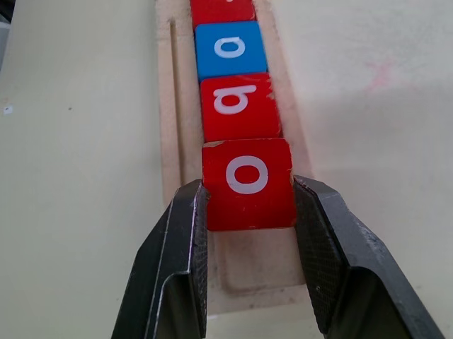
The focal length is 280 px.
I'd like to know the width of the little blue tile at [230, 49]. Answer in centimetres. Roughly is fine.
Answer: 3 cm
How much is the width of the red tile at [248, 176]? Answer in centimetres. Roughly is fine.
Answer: 3 cm
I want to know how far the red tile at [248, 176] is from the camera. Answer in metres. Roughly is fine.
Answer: 0.10 m
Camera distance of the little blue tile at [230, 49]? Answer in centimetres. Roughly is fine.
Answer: 14 cm
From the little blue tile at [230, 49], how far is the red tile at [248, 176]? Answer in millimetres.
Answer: 72 mm
